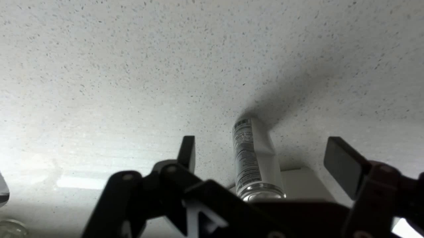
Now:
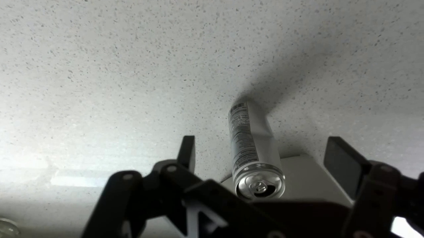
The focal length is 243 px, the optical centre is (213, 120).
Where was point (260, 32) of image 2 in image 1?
[265, 54]
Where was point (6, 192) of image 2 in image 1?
[16, 195]
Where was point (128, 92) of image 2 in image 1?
[137, 106]
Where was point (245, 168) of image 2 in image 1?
[249, 187]
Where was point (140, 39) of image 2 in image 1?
[150, 57]
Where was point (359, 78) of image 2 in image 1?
[359, 98]
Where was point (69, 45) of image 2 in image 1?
[82, 62]
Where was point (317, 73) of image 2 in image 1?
[319, 93]
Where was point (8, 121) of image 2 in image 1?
[20, 129]
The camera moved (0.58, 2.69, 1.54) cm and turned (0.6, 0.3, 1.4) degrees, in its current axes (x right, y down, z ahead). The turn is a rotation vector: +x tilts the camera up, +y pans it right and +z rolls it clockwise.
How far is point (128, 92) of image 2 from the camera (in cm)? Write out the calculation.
Same point in image 1: (137, 106)
Lens distortion: small
With the camera's turn undone = (137, 106) rotated by (-0.6, -0.3, -1.4) degrees = (135, 110)
Parallax in y = 110 − 92 = 18 px
Pixels from centre = 110 − 120 = -10 px
Depth = (focal length × move down − pixels from centre × move ahead) / parallax = (243 × 2.69 − (-10) × 1.54) / 18 = (653.67 − (-15.4)) / 18 = 669.07 / 18 = 37.2 cm
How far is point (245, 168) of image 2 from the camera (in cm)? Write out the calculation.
Same point in image 1: (249, 187)
Lens distortion: small
With the camera's turn undone = (249, 187) rotated by (-0.6, -0.3, -1.4) degrees = (249, 189)
Parallax in y = 189 − 168 = 21 px
Pixels from centre = 189 − 120 = 69 px
Depth = (focal length × move down − pixels from centre × move ahead) / parallax = (243 × 2.69 − 69 × 1.54) / 21 = (653.67 − 106.26) / 21 = 547.41 / 21 = 26.1 cm
